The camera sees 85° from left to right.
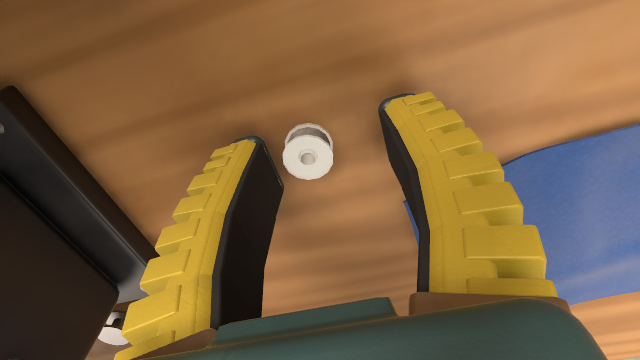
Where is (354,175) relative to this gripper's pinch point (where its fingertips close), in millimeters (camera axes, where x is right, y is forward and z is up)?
(13, 20, -8)

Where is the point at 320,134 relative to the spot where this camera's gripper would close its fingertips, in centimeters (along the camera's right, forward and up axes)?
(-0.3, 0.3, 0.8)

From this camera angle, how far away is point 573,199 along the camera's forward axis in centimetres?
16.3

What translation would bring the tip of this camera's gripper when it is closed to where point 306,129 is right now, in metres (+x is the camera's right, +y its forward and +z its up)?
(-0.009, 0.003, 0.010)

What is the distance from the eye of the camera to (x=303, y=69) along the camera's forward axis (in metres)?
0.13

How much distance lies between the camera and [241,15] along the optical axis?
121 mm

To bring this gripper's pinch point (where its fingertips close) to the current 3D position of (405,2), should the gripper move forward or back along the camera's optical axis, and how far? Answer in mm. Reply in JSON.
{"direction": "back", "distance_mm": 22}

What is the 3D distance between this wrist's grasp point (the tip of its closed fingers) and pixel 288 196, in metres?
0.04

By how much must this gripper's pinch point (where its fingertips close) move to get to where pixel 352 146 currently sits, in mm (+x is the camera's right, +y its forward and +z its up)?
(11, 11, 4)

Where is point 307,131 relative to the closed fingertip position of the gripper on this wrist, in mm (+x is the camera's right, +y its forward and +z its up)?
(-8, 1, 9)

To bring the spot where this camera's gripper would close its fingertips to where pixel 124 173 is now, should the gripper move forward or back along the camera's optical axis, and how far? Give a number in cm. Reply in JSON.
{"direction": "forward", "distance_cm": 2.1}

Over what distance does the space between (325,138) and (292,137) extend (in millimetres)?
13

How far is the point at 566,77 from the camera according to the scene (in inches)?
5.23

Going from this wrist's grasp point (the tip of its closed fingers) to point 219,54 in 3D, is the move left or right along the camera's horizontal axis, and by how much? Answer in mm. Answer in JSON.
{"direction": "left", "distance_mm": 40}

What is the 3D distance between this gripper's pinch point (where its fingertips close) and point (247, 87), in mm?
40

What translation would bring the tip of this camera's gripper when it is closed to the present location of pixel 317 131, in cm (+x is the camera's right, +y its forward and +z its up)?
(-0.4, 0.3, 0.9)

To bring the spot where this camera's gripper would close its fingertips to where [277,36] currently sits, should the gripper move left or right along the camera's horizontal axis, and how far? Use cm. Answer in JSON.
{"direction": "left", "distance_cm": 1.8}

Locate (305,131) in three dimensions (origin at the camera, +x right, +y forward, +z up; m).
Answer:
(-0.006, 0.142, 0.019)
